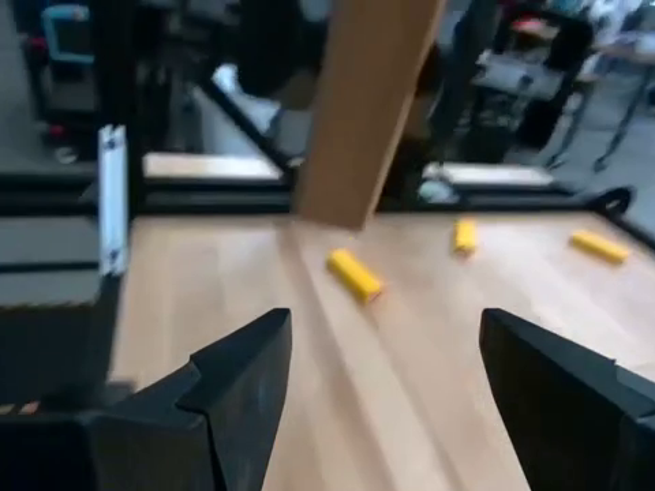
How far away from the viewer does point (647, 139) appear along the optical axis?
4.767 metres

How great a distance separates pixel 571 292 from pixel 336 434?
358mm

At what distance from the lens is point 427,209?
635 millimetres

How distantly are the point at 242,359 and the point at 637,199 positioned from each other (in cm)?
394.9

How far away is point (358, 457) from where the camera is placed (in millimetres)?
303

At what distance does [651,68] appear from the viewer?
3.376 m

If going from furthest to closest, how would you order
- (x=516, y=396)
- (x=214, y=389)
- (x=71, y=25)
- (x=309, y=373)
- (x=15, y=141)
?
(x=15, y=141), (x=71, y=25), (x=309, y=373), (x=516, y=396), (x=214, y=389)

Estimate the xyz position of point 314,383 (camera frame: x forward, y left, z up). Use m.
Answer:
(0.351, 0.010, -0.110)

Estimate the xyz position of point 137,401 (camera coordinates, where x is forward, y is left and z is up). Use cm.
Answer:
(6.2, 2.6, -2.2)

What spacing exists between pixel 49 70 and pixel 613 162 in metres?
4.276

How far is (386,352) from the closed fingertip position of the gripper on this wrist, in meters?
0.296

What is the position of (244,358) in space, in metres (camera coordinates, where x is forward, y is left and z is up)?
(0.076, 0.014, -0.019)

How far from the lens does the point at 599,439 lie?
6.2cm

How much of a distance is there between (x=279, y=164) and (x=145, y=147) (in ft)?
0.492

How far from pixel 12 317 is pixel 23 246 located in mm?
105

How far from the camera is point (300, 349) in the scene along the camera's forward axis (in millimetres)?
381

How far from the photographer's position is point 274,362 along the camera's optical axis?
0.088 metres

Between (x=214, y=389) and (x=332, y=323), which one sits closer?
(x=214, y=389)

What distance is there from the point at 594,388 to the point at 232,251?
0.450m

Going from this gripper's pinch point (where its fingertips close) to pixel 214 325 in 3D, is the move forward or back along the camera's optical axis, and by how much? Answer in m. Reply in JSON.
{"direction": "forward", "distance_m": 0.284}

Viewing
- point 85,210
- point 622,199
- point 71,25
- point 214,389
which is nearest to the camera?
point 214,389

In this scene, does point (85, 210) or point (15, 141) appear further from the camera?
point (15, 141)

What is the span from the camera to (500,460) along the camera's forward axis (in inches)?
12.39

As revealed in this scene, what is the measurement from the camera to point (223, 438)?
0.208 feet

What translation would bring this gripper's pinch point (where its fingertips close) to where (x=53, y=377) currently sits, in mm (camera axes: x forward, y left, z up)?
(219, 215, -77)

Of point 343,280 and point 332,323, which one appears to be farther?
point 343,280

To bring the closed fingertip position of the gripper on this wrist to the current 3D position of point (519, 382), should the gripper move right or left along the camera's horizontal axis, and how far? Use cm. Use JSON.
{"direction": "right", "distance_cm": 2.2}
